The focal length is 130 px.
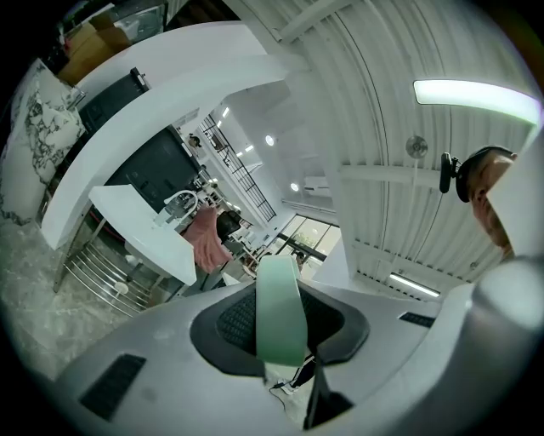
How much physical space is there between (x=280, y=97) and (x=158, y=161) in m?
5.12

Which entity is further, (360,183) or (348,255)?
(348,255)

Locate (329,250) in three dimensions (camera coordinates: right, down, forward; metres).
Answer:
(2.346, 1.424, 5.152)

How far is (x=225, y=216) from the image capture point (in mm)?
2475

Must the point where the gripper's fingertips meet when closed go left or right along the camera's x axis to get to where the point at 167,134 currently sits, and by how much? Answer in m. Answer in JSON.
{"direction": "left", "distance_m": 0.833}

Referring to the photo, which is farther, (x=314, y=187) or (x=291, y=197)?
(x=291, y=197)

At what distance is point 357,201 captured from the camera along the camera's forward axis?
6.378ft

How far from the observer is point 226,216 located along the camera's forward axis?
247.9 cm

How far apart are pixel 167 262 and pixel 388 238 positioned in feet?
9.91

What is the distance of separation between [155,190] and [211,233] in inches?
27.81

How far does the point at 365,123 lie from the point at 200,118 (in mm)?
3517

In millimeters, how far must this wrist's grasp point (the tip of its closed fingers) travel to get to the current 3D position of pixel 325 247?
5857

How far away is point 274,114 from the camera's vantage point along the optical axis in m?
4.52

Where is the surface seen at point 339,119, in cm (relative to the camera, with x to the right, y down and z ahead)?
(79.1, -118.4, 124.2)

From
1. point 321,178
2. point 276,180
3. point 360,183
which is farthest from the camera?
point 276,180

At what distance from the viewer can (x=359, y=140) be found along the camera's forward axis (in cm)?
127.4

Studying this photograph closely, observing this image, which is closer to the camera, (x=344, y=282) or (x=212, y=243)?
(x=212, y=243)

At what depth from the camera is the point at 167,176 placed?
0.87 metres

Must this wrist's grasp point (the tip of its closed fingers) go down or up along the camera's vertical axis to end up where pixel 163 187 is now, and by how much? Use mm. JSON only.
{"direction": "up", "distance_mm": 305}

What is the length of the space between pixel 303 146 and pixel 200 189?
4565mm

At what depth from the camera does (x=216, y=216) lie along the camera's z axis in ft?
4.38

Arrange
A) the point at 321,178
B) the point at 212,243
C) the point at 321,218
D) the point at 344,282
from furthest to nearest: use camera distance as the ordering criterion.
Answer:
the point at 321,218, the point at 321,178, the point at 344,282, the point at 212,243

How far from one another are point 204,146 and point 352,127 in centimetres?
581.9

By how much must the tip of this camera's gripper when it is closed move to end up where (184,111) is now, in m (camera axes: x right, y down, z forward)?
(-0.665, -0.829, 0.564)

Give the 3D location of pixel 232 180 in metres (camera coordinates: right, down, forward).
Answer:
(-2.069, -1.849, 6.088)

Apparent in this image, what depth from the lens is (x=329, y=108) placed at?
1.19m

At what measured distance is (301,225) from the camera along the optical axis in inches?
275.30
